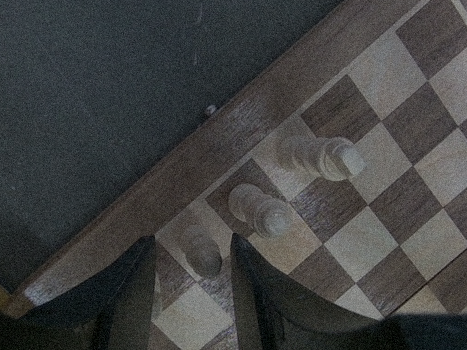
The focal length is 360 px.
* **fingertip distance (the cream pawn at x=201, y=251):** 0.007 metres
